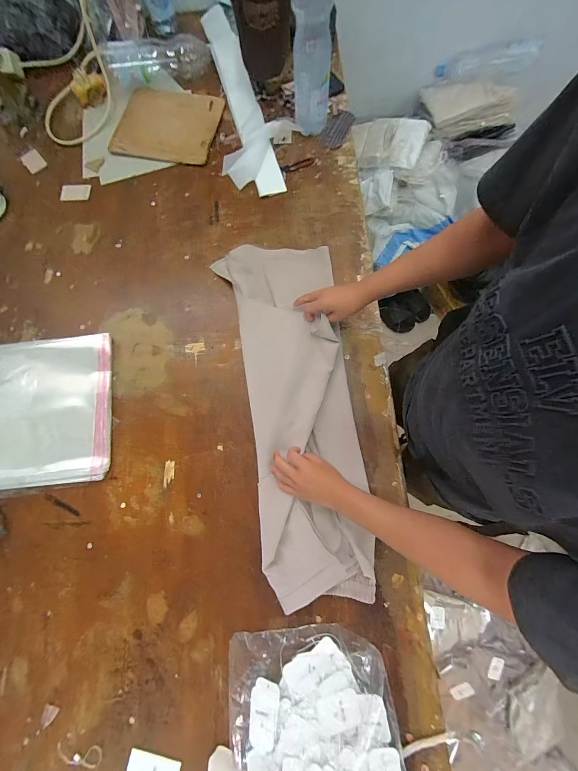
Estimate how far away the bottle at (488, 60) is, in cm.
108.5
